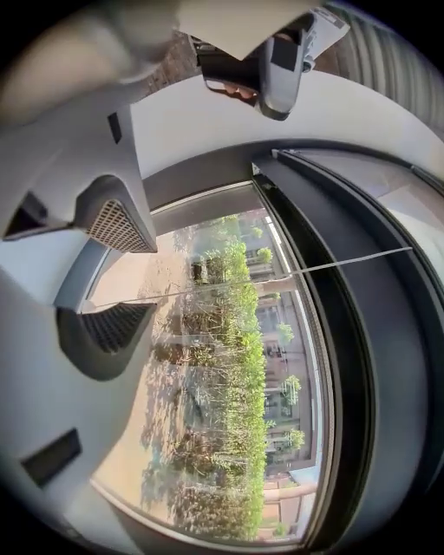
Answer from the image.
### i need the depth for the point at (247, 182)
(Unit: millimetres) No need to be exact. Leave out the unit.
379

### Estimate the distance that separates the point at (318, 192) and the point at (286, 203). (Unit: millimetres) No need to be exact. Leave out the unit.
89

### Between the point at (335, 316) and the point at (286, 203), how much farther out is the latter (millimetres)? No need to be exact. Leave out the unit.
119

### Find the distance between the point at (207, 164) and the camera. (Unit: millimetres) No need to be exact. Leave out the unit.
344

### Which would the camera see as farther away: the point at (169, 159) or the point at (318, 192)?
point at (169, 159)

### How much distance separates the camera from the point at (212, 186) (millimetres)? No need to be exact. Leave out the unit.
398

